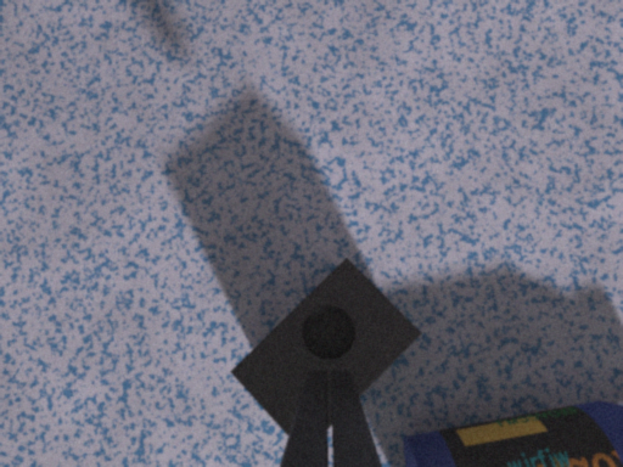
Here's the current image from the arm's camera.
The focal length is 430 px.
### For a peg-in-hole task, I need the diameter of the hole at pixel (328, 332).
20 millimetres

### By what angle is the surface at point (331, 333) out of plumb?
90°

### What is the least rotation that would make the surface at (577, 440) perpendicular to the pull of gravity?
45°

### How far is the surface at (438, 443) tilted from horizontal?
72°

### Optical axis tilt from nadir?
8°

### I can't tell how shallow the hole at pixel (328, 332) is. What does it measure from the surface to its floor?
9 millimetres

